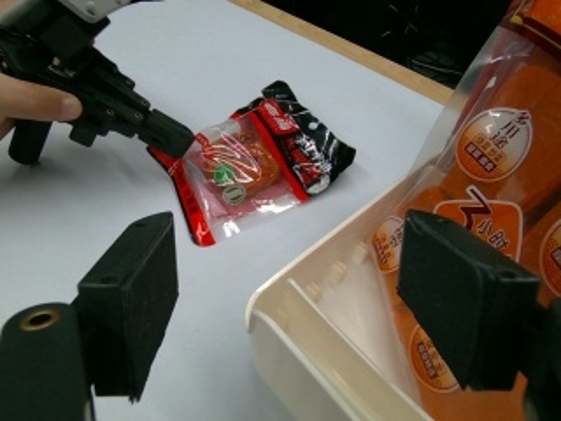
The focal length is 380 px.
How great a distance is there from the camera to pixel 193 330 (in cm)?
23.6

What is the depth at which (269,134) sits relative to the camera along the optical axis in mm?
335

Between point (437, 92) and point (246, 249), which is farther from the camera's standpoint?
point (437, 92)

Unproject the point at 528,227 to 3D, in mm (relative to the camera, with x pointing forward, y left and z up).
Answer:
(165, -104, -7)

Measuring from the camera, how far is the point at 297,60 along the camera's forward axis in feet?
1.55

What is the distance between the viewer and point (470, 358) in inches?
2.92

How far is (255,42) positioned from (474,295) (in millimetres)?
489

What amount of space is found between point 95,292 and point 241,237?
0.731 ft

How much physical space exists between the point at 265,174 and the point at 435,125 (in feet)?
0.44

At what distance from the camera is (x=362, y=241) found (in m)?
0.26

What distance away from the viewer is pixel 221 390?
0.703 ft

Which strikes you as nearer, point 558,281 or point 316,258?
point 558,281

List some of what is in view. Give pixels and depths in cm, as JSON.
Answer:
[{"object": "cream tray", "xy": [298, 351], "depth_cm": 15.0}, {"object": "small red-and-black snack packet", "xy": [255, 167], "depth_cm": 31.2}]

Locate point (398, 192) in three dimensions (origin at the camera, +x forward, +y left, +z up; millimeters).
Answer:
(266, -80, 13)

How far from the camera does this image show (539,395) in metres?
0.07

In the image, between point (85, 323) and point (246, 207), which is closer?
point (85, 323)

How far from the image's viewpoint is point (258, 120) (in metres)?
0.34

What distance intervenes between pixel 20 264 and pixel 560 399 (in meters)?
0.30
